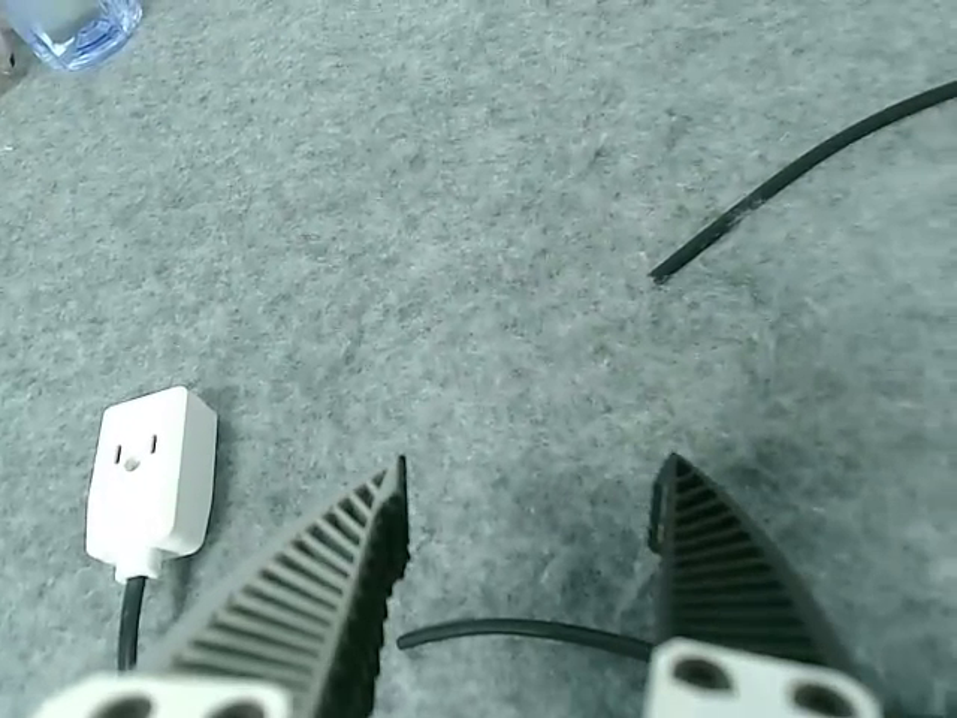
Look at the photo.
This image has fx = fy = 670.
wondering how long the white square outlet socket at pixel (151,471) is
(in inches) 2.0 in
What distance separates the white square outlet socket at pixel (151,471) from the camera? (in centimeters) 17.5 cm
